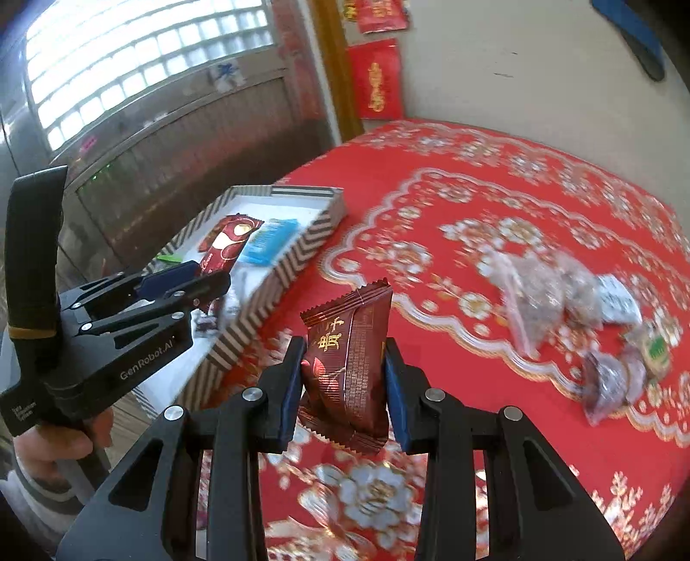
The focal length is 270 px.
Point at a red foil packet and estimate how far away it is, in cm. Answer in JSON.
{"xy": [343, 402], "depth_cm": 9.3}
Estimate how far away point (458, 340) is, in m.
0.20
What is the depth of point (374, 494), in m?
0.13
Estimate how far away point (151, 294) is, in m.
0.16
